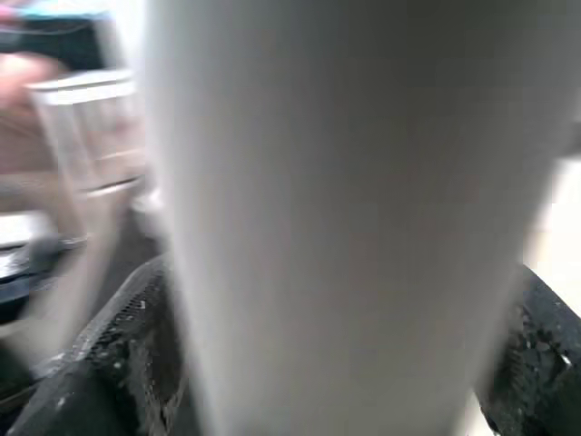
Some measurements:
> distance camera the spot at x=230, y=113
approximately 43 millimetres
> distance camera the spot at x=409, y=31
approximately 36 millimetres
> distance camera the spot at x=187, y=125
approximately 46 millimetres
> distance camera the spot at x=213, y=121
approximately 44 millimetres
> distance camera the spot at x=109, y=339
approximately 59 millimetres
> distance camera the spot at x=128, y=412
approximately 60 millimetres
